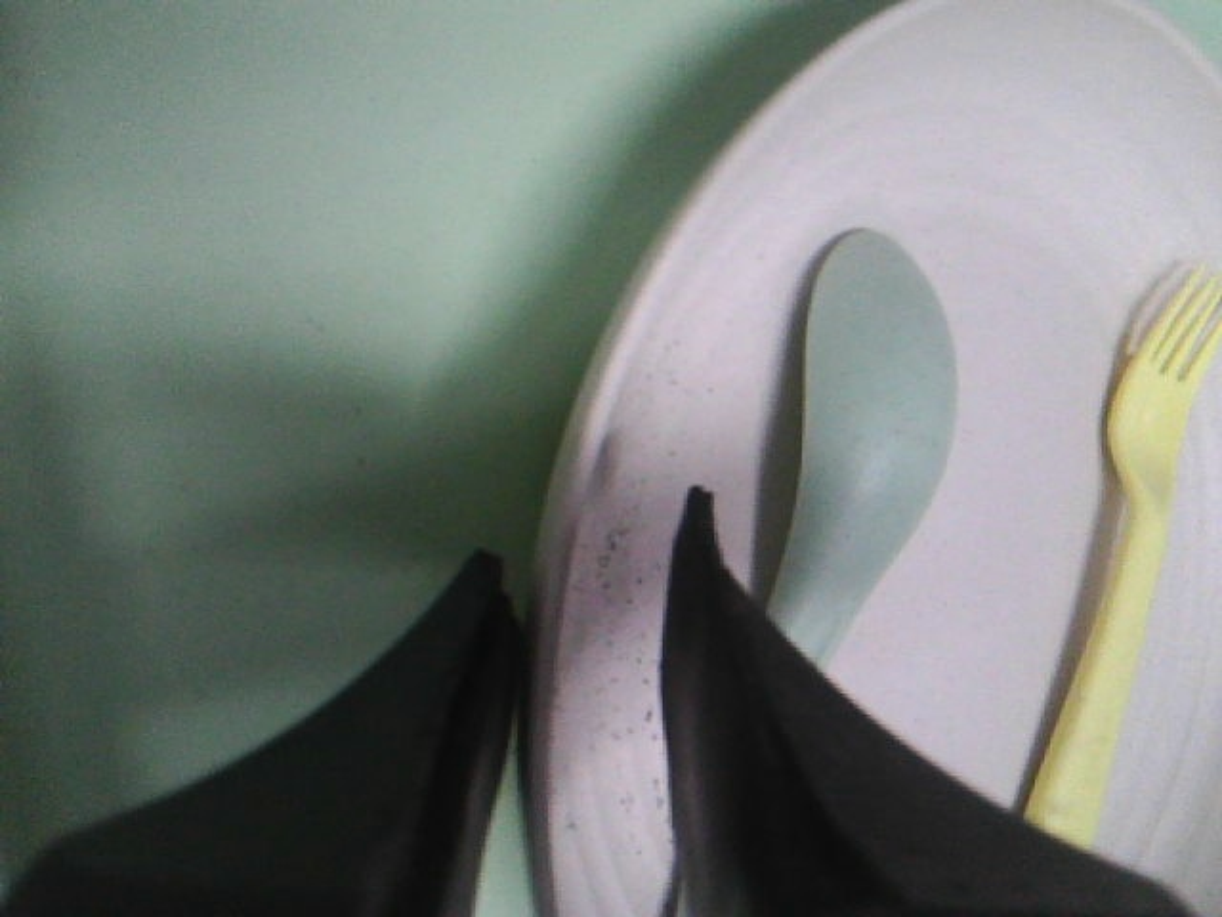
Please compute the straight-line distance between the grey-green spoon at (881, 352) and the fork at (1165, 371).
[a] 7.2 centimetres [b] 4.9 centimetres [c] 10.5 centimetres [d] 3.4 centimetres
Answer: [c] 10.5 centimetres
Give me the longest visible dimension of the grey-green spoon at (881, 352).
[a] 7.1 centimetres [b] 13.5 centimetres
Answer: [a] 7.1 centimetres
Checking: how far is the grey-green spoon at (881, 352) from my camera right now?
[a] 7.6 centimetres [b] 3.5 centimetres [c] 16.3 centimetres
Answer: [c] 16.3 centimetres
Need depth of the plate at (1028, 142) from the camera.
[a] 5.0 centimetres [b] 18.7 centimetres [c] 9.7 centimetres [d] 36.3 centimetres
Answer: [b] 18.7 centimetres
